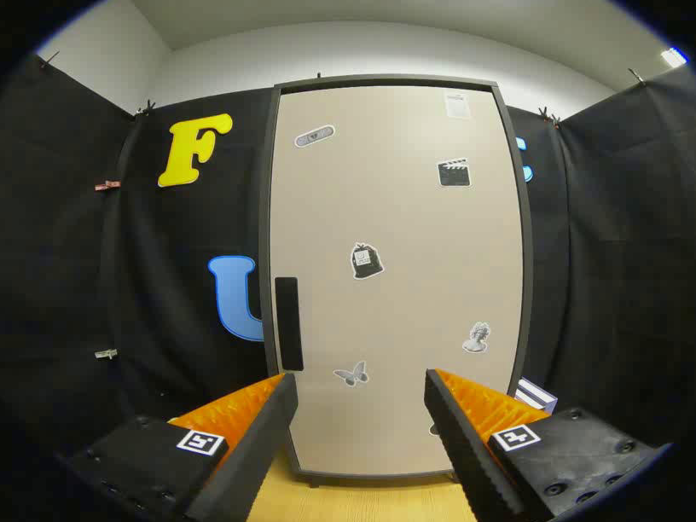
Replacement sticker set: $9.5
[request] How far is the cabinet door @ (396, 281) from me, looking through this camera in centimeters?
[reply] 35.3 centimeters.
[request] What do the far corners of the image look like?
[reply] Dark, with heavy vignetting
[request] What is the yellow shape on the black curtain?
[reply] A letter F
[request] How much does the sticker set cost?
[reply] The sticker set costs $9.5.
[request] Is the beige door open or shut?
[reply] Shut
